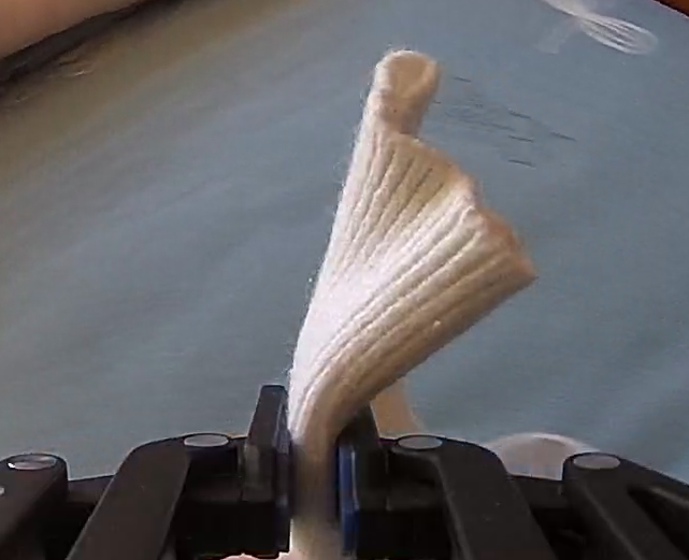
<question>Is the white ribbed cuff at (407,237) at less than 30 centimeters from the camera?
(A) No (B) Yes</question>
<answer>B</answer>
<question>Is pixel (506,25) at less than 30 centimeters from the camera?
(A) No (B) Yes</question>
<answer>A</answer>
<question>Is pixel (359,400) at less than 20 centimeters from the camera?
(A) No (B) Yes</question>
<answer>B</answer>
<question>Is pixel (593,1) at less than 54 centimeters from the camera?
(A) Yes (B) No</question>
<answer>A</answer>
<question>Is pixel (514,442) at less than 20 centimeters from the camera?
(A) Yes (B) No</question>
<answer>B</answer>
